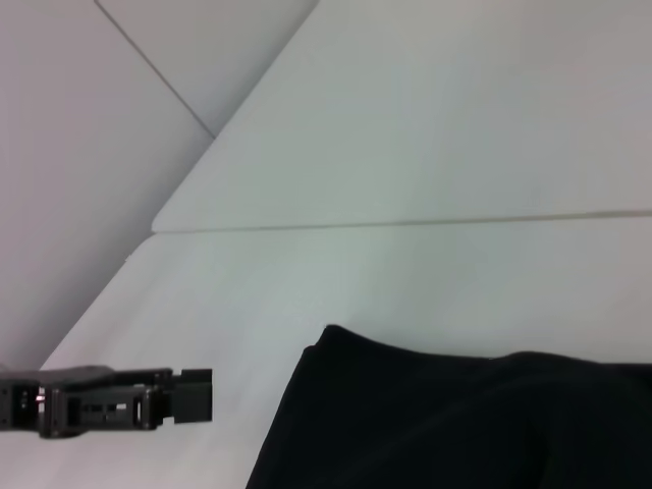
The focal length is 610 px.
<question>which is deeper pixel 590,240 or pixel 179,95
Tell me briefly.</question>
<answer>That would be pixel 179,95.</answer>
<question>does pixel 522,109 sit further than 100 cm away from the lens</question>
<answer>No.</answer>
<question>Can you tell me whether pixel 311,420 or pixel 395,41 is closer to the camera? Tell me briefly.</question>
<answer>Pixel 311,420, I think.</answer>
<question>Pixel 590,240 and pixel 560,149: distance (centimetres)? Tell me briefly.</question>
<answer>Roughly 9.4 cm.</answer>
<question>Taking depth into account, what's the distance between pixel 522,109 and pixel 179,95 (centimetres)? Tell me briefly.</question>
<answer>About 50.7 cm apart.</answer>
